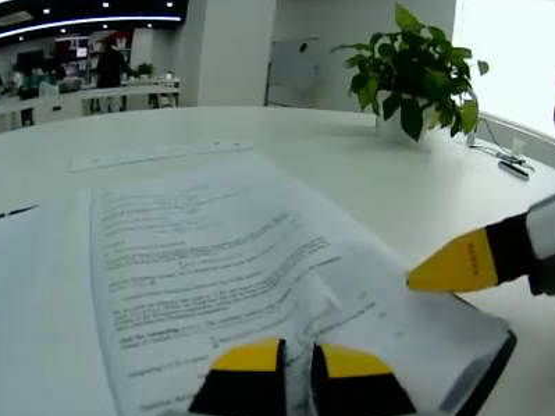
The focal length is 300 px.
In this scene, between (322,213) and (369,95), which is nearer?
(322,213)

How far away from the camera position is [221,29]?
2318 millimetres

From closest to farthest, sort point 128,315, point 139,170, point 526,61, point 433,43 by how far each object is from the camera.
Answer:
point 128,315
point 139,170
point 433,43
point 526,61

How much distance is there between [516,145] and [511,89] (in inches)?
31.40

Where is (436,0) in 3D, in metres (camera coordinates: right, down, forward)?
(1.311, -1.796, 1.762)

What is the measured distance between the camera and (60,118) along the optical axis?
159.3cm

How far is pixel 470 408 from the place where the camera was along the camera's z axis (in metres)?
0.088

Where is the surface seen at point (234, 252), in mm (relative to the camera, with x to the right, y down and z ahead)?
(-27, 27, 179)

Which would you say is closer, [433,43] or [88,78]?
[433,43]

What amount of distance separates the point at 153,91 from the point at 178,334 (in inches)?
94.25

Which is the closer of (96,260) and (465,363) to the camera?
(465,363)

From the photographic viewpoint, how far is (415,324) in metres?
0.128

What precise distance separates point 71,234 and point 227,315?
0.140 metres

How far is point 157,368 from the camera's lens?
9.8 cm

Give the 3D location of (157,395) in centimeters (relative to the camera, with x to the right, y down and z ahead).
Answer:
(-4.6, 7.0, 8.7)

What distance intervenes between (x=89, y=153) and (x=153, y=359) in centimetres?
40.9

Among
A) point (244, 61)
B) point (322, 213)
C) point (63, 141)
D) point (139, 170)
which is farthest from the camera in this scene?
point (244, 61)

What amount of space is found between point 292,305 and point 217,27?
2.798 meters

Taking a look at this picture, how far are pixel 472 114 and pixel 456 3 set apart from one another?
1.949 metres

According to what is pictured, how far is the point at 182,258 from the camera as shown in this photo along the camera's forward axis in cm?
16.7

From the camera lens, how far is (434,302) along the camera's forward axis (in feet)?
0.466

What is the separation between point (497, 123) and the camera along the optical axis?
1632 millimetres

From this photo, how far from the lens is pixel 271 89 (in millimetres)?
3531
